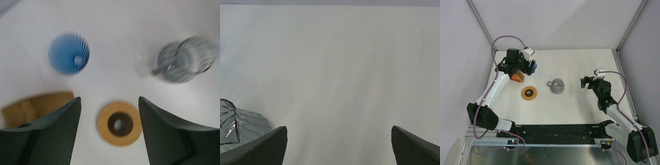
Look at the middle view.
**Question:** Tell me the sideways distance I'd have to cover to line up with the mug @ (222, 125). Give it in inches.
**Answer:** left 8.2

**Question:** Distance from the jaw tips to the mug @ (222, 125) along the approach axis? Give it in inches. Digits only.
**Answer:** 3.9

